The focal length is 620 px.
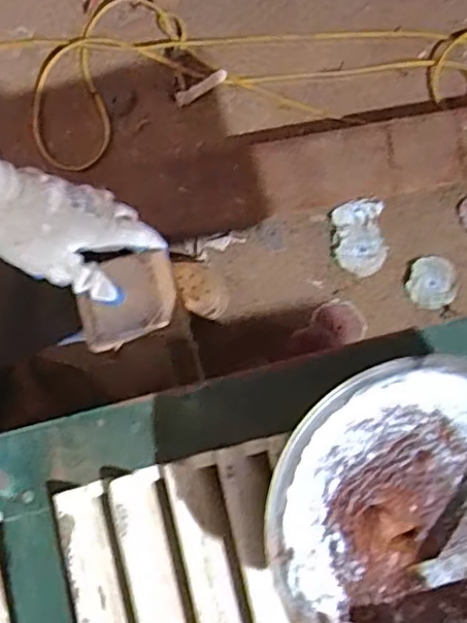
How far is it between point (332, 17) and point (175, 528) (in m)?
1.145

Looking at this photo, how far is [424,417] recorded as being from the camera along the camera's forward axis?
0.444 m

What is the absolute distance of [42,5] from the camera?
1.267m

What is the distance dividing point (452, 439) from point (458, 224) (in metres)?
0.855

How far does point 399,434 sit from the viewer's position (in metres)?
0.443

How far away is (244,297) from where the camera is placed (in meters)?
1.204

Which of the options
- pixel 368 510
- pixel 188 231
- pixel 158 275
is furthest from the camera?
pixel 188 231

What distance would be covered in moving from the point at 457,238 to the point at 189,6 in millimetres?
712

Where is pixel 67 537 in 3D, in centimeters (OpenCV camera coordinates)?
(-12.0, 16.3, 44.1)

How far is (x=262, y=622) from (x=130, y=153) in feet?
3.263

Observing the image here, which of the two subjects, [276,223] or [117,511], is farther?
[276,223]

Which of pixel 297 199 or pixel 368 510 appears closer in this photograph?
pixel 368 510

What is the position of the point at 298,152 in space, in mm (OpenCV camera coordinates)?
(123, -303, 1194)

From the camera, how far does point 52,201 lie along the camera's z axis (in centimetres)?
43.0

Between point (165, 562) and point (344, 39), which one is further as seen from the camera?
point (344, 39)

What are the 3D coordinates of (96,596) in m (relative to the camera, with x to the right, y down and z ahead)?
(-0.099, 0.206, 0.441)

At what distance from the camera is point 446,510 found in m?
0.429

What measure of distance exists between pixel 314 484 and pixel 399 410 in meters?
0.081

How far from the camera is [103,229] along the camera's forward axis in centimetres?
46.0

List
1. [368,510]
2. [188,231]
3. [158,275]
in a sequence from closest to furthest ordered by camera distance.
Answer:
[368,510] → [158,275] → [188,231]

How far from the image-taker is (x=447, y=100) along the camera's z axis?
1240mm

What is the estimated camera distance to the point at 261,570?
17.39 inches

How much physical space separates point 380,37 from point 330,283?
0.519 metres
